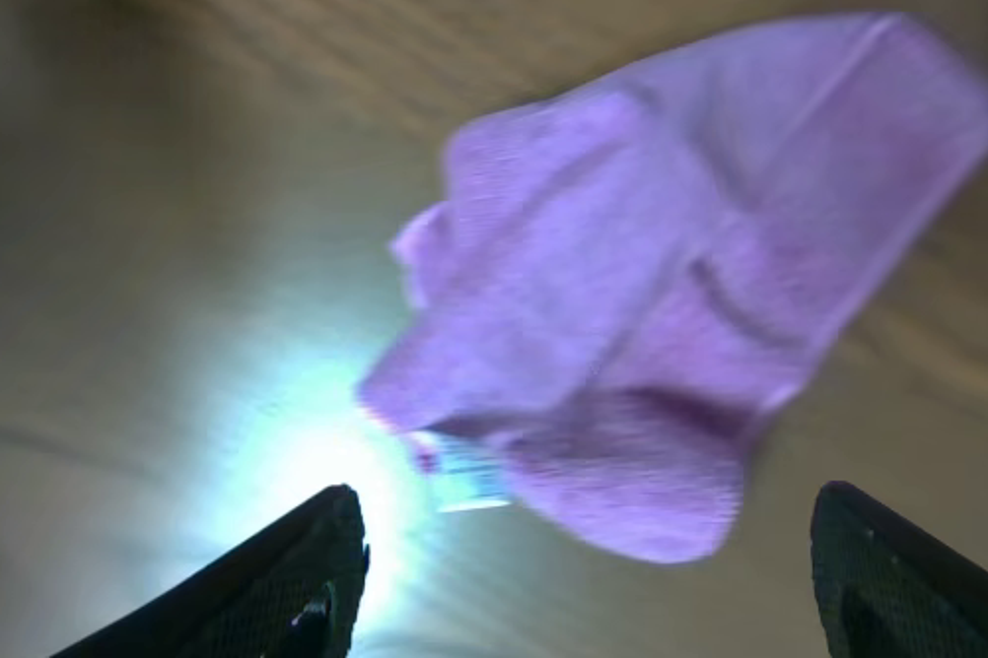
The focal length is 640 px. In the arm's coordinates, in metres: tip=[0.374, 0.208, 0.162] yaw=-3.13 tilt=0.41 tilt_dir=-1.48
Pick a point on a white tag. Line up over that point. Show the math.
White tag: pixel (464, 471)
Spot straight below the gripper: (594, 378)
Gap right in the image ≈ -0.054 m
Gap up in the image ≈ -0.041 m
Image right, in the arm's axes = (cos(yaw), sin(yaw)) = (cos(-3.13), sin(-3.13)) = (-1.000, -0.012)
Image up, in the arm's axes = (-sin(yaw), cos(yaw)) = (0.012, -1.000)
Move = gap right × image right + gap up × image up = -0.054 × (-1.000, -0.012) + (-0.041) × (0.012, -1.000) = (0.054, 0.042) m
Goal = tip + move = (0.374, 0.208) + (0.054, 0.042) = (0.428, 0.250) m
Distance to move = √(0.054² + 0.042²) = 0.068 m
Lined up before the move (within 0.02 m)? 0.068 ≥ 0.02, so no
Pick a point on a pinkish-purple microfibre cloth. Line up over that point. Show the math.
Pinkish-purple microfibre cloth: pixel (689, 205)
Spot straight below the gripper: (594, 378)
Gap right in the image ≈ 0.038 m
Gap up in the image ≈ 0.071 m
Image right, in the arm's axes = (cos(yaw), sin(yaw)) = (cos(-3.13), sin(-3.13)) = (-1.000, -0.012)
Image up, in the arm's axes = (-sin(yaw), cos(yaw)) = (0.012, -1.000)
Move = gap right × image right + gap up × image up = 0.038 × (-1.000, -0.012) + 0.071 × (0.012, -1.000) = (-0.037, -0.071) m
Goal = tip + move = (0.374, 0.208) + (-0.037, -0.071) = (0.337, 0.137) m
Distance to move = √((-0.037)² + (-0.071)²) = 0.080 m
Lined up before the move (within 0.02 m)? 0.080 ≥ 0.02, so no
